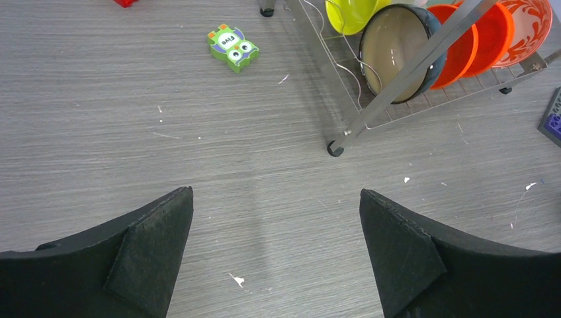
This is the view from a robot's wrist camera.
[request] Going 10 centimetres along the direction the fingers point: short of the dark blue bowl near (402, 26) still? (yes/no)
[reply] yes
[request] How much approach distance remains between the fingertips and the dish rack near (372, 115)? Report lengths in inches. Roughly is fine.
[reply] Looks like 6 inches.
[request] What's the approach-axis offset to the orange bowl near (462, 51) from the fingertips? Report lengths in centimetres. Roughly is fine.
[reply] That'd be 27 centimetres.
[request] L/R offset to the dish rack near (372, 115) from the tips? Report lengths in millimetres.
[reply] Roughly 105 millimetres to the right.
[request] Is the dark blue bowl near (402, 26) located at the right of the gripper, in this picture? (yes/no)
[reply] yes
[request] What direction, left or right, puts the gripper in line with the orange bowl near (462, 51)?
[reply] Right.
